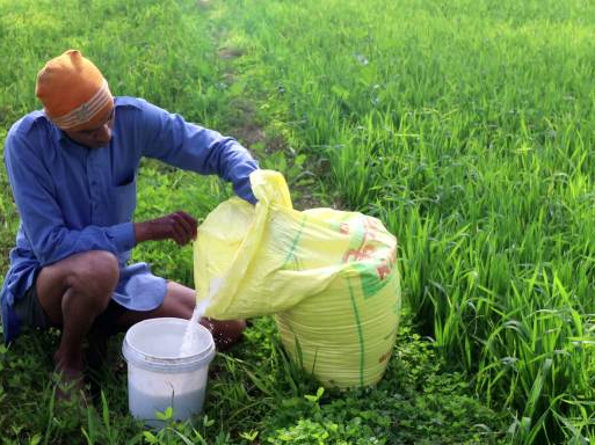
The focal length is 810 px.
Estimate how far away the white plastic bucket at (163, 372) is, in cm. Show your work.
Opposite edges: (159, 318), (159, 428)
Real size ≈ 31.6 cm
Size in pixels = 428 − 318 = 110 px
Distance = focal length × real size / size in pixels = 810 × 31.6 / 110 = 232.7 cm
